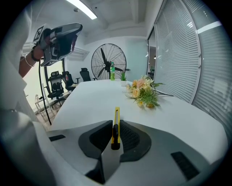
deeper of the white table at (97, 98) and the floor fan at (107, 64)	floor fan
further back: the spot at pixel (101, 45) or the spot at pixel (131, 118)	spot at pixel (101, 45)
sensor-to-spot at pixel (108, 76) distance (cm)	112.4
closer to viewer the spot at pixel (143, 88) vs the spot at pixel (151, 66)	spot at pixel (143, 88)
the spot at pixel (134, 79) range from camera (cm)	225.9
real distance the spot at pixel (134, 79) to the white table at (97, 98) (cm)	226.3
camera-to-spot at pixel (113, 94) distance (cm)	29.9
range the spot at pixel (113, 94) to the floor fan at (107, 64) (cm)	86.8
